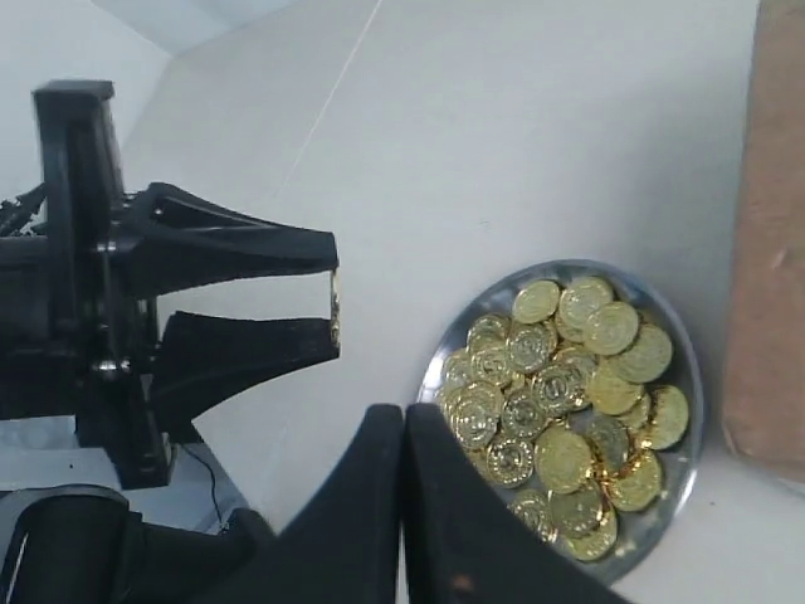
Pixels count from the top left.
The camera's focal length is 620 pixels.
Operator: Does the gold coin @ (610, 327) have a width larger than 0.63 inches?
a: Yes
b: No
Robot: a
Operator: To bring the plate @ (642, 531) over to the gold coin, does the robot need to move it down or up in the image?
a: up
b: down
Robot: a
